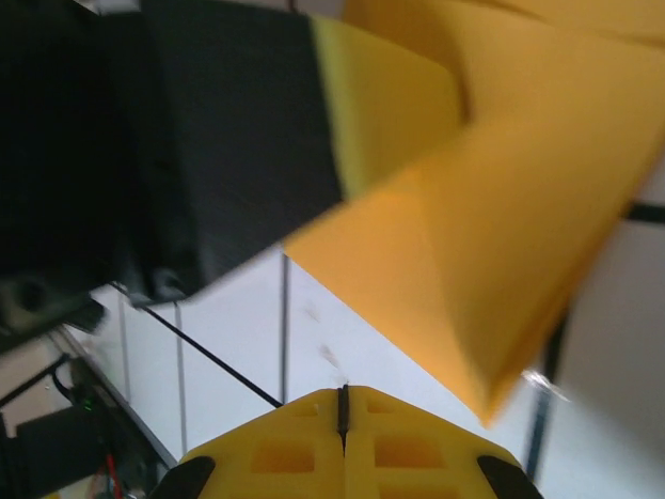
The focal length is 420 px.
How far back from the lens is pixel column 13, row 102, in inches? 2.8
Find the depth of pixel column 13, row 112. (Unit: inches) 2.8
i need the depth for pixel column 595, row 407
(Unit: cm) 9.2
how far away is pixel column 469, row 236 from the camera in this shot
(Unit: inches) 4.2
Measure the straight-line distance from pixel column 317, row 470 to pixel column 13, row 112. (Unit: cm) 7.5
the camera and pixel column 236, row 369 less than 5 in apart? no
